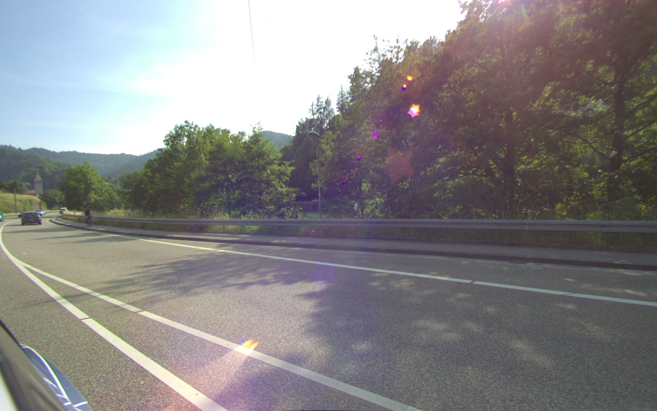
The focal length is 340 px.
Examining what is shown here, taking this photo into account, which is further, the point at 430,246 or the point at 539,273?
the point at 430,246

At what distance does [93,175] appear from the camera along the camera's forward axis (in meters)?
79.0

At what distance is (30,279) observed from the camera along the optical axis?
25.8 feet

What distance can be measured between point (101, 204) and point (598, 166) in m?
86.9

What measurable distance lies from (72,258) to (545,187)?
17.5 metres

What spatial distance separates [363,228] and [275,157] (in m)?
14.3

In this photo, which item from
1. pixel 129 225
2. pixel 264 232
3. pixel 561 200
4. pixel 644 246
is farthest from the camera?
pixel 129 225

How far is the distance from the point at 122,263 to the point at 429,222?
10.1 m

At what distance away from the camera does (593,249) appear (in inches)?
375

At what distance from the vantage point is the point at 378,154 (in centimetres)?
1879

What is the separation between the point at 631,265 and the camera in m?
7.92

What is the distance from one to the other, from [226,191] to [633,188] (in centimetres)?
2319

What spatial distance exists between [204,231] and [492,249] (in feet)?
47.2

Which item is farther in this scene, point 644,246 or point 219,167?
point 219,167

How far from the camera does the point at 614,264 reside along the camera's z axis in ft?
26.5

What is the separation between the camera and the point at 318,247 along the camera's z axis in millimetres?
12707

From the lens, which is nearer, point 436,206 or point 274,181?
point 436,206

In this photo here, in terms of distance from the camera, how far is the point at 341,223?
561 inches

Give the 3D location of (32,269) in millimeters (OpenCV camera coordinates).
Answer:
(-8073, 1746, 9481)

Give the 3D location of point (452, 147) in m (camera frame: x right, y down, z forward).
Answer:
(5.21, -2.24, 13.76)

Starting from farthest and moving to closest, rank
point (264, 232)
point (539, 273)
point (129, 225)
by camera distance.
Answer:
point (129, 225)
point (264, 232)
point (539, 273)

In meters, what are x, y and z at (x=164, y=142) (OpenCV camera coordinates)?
(-18.78, -7.03, 40.30)

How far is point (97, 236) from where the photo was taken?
21632mm
